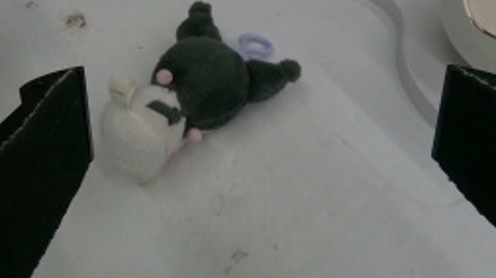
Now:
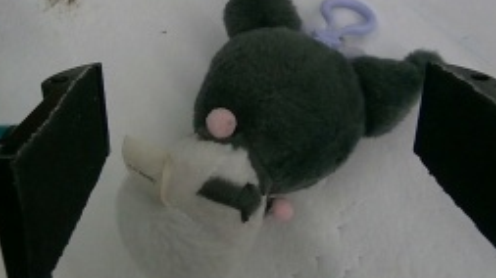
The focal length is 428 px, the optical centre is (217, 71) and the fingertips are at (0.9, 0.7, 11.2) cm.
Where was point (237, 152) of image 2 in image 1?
[171, 92]
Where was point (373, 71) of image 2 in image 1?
[257, 66]
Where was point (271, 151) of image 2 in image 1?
[189, 94]
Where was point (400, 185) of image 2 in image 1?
[272, 139]
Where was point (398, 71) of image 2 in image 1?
[271, 68]
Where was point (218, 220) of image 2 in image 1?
[155, 119]
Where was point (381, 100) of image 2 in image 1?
[258, 81]
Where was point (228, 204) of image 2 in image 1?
[161, 113]
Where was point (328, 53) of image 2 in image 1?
[230, 52]
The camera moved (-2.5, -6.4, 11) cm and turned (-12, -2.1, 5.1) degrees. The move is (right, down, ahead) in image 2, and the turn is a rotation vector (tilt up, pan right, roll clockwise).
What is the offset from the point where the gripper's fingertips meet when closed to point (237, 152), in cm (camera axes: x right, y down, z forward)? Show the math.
Match in image 1: (171, 92)
Lens distortion: small
Without the rotation = (171, 92) rotated by (12, 2.1, -5.1) degrees = (184, 5)
Disparity in y = 5 - 152 = -147 px
Pixels from centre = 5 - 71 = -66 px
Depth = (focal length * move down - pixels from centre * move ahead) / disparity = (428 * (-6.4) - (-66) * 11) / (-147) = (-2739.2 - (-726)) / (-147) = -2013.2 / (-147) = 13.7 cm
Right of the camera = (x - centre x) * depth / focal length = (237 - 217) * 13.7 / 428 = 0.6 cm
Down from the camera = (y - centre y) * depth / focal length = (152 - 71) * 13.7 / 428 = 2.6 cm
Offset = (right, down, depth) - fingertips = (0.6, 2.6, 13.7) - (0.9, 0.7, 11.2) = (-0.3, 1.9, 2.5) cm
Between the fingers? no
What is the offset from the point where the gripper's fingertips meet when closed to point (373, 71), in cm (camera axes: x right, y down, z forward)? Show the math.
Match in image 1: (257, 66)
Lens distortion: small
Without the rotation = (257, 66) rotated by (12, 2.1, -5.1) degrees = (269, -30)
Disparity in x = 269 - 373 = -104 px
Pixels from centre = 269 - 217 = 52 px
Depth = (focal length * move right - pixels from centre * move ahead) / disparity = (428 * (-2.5) - 52 * 11) / (-104) = (-1070 - 572) / (-104) = -1642 / (-104) = 15.8 cm
Right of the camera = (x - centre x) * depth / focal length = (373 - 217) * 15.8 / 428 = 5.8 cm
Down from the camera = (y - centre y) * depth / focal length = (71 - 71) * 15.8 / 428 = 0.0 cm
Offset = (right, down, depth) - fingertips = (5.8, 0.0, 15.8) - (0.9, 0.7, 11.2) = (4.9, -0.7, 4.6) cm
Between the fingers? no
